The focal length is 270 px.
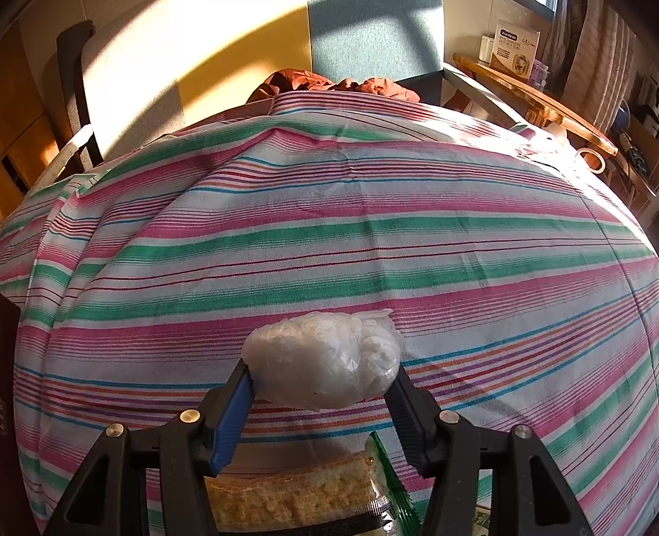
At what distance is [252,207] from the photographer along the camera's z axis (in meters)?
0.20

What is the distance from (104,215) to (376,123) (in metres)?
0.30

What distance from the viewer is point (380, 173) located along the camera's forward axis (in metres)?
0.23

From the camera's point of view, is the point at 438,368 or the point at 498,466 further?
the point at 438,368

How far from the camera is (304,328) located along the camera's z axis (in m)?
0.10

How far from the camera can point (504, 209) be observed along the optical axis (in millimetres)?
209

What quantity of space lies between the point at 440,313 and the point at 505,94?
831 millimetres

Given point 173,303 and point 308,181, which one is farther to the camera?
point 308,181

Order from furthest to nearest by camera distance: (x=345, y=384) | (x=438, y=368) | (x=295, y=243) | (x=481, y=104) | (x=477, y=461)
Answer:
(x=481, y=104) → (x=295, y=243) → (x=438, y=368) → (x=345, y=384) → (x=477, y=461)

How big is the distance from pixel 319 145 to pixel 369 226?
0.11 m

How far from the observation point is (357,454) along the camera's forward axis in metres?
0.10

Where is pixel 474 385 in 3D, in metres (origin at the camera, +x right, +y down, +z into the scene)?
(0.084, 0.065, 0.127)

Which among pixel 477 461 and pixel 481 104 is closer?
pixel 477 461

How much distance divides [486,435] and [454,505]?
0.04 metres

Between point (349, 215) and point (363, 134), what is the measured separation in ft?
0.39

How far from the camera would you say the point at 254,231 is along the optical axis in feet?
0.61

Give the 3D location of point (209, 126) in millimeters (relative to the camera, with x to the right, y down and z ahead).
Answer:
(-135, -167, 258)

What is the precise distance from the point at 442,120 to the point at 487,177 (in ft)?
0.38

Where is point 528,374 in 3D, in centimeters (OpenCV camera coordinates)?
(12.9, 6.4, 12.8)

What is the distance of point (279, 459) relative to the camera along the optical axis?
0.11 metres

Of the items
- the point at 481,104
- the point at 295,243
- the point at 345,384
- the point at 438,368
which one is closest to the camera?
the point at 345,384

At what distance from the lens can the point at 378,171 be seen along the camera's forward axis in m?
0.23

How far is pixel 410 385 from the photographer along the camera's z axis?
9.1 centimetres
